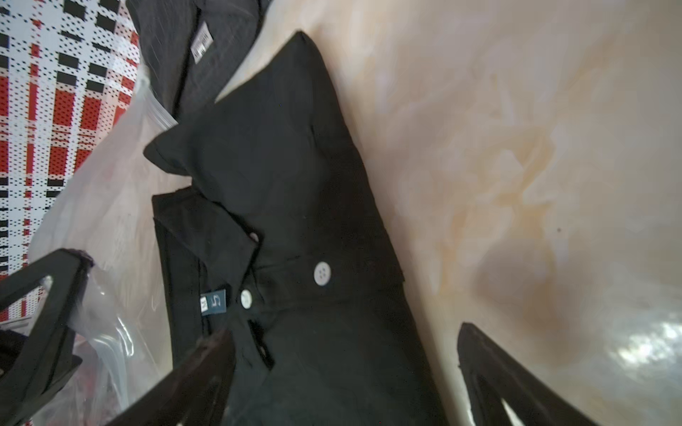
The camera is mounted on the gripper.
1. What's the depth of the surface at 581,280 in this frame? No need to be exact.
9 cm
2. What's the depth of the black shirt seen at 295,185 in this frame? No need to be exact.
15 cm
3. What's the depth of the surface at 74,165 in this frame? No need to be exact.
50 cm
